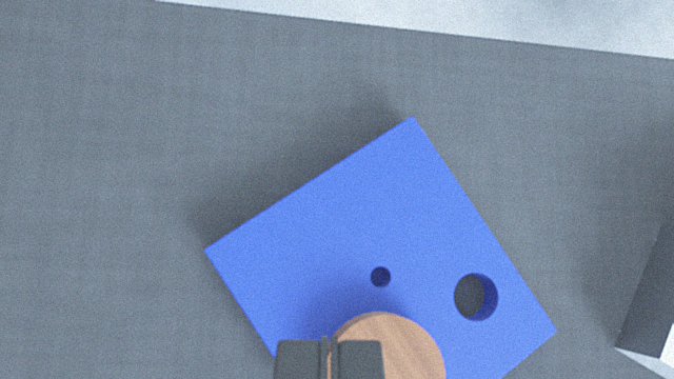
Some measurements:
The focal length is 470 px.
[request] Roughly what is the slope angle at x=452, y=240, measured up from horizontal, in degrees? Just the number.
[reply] 0
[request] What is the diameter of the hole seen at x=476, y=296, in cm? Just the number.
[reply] 2
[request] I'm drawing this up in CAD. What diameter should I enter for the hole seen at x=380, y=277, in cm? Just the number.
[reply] 1
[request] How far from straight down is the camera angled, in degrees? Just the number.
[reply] 12
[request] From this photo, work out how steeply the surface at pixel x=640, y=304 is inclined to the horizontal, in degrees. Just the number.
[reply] 90
